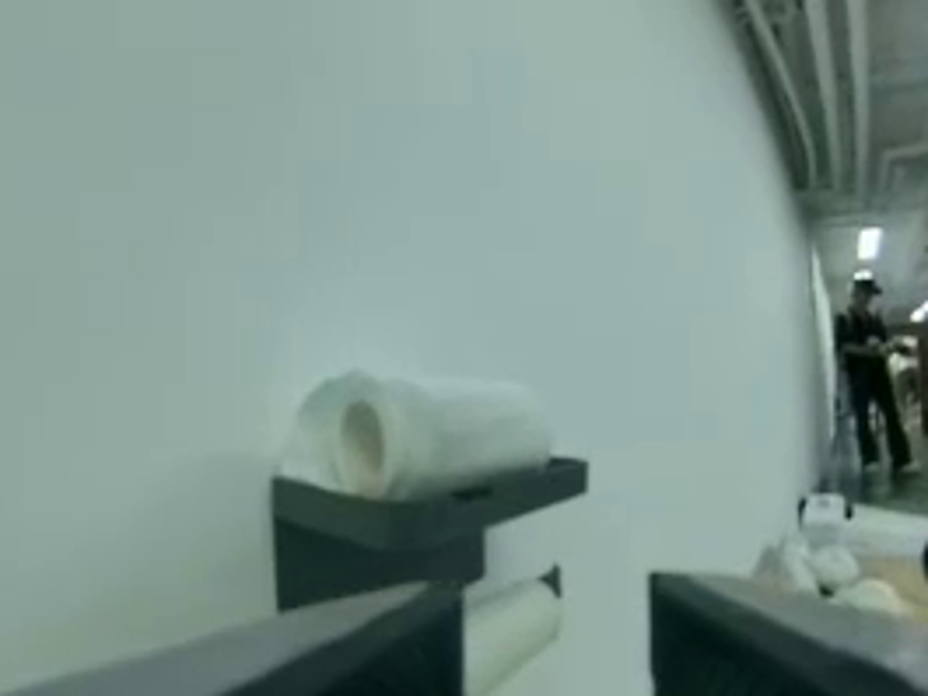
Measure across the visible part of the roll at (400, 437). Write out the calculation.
Physical span ≈ 13.3 cm
Endpoints: (293, 433), (552, 445)
Apparent span = √((552 − 293)² + (445 − 433)²) = 259 px
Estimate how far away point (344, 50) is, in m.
0.29
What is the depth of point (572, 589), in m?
0.47
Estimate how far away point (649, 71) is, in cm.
84.5
